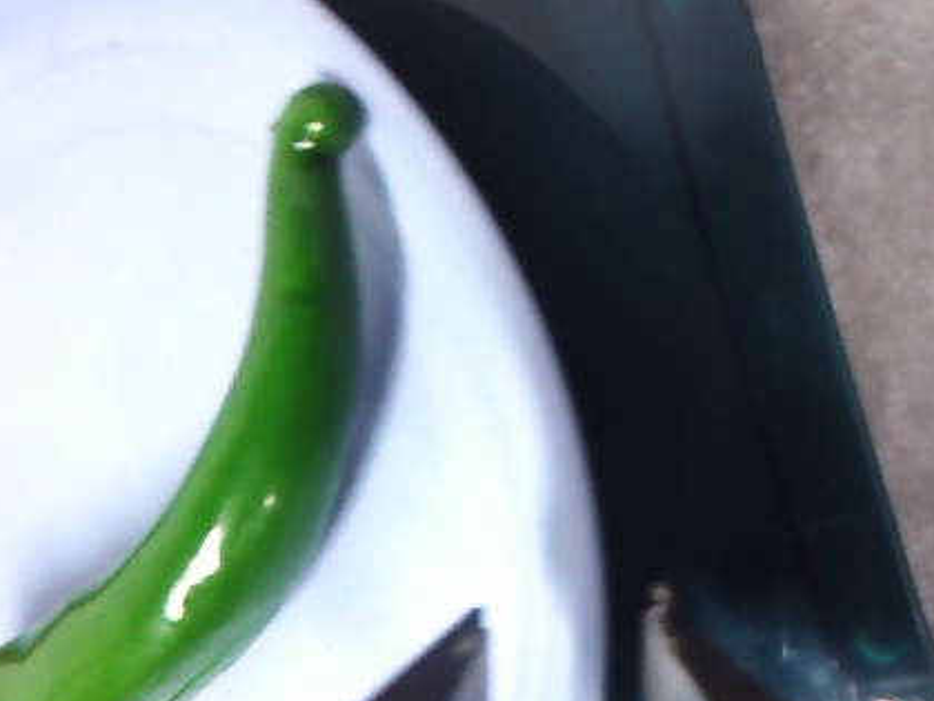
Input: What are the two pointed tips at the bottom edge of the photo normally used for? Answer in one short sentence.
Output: They are gripper fingers, used for grasping and picking things up.
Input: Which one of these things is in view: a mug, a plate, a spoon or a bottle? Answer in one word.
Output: Plate
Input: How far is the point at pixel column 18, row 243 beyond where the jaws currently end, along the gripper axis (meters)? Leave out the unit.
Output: 0.074
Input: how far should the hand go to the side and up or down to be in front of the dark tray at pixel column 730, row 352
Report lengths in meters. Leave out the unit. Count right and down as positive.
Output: +0.022, -0.035
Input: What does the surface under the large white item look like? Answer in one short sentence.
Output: It is a smooth, dark surface with a straight edge.
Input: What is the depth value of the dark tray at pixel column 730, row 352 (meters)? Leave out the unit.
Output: 0.135
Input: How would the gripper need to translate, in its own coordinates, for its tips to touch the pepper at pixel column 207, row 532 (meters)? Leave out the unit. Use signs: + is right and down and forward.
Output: -0.053, -0.006, +0.018
